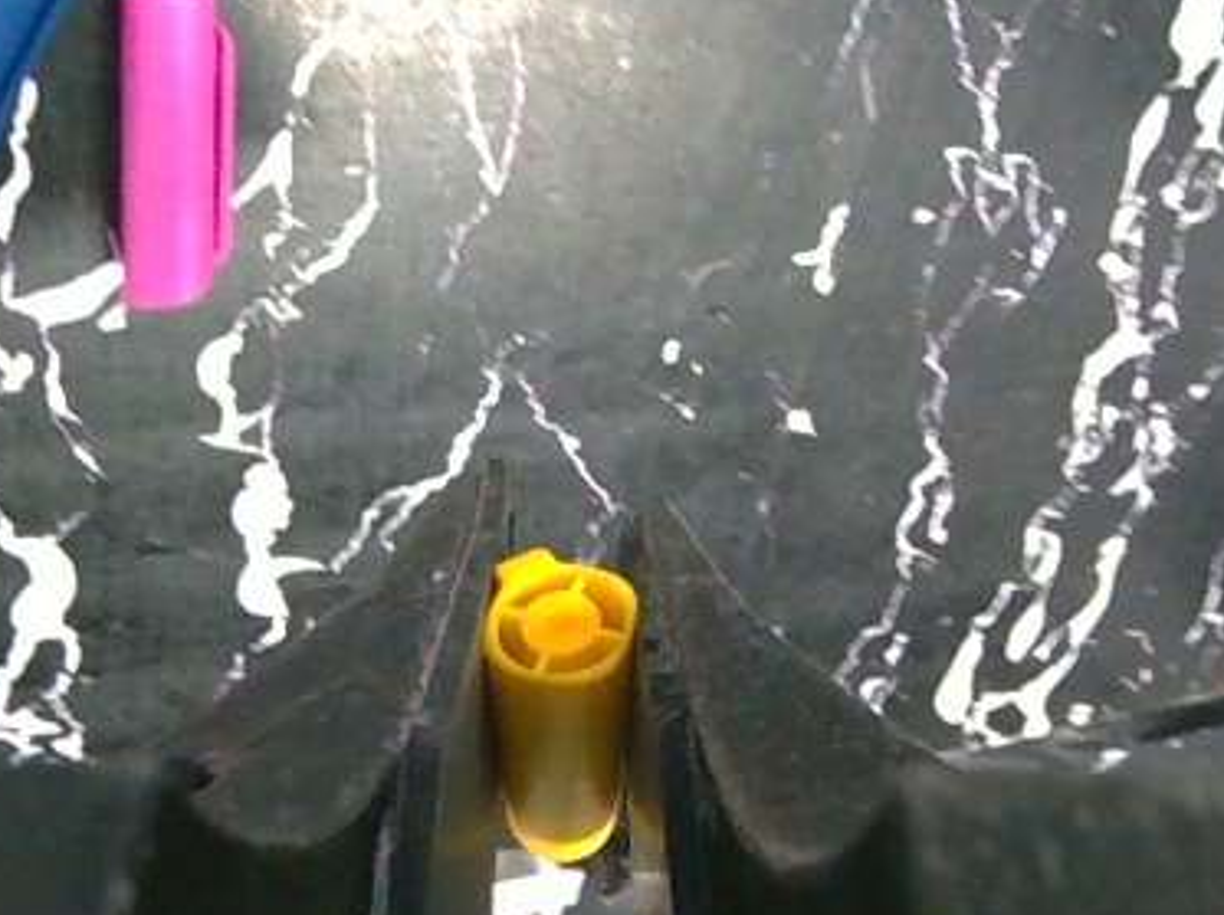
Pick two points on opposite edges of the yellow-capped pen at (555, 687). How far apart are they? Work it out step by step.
Real size ≈ 2.4 cm
Edge pixels: (542, 853), (566, 565)
Size in pixels = √((566 - 542)² + (853 - 565)²) = 289 px
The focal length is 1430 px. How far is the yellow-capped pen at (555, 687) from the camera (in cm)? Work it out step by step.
Depth = focal length · real size / size in pixels = 1430 · 2.4 / 289 = 11.9 cm
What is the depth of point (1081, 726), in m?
0.35
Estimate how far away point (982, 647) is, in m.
0.32
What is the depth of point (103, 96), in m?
0.18
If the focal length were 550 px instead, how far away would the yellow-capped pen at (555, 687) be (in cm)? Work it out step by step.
Depth = focal length · real size / size in pixels = 550 · 2.4 / 289 = 4.6 cm
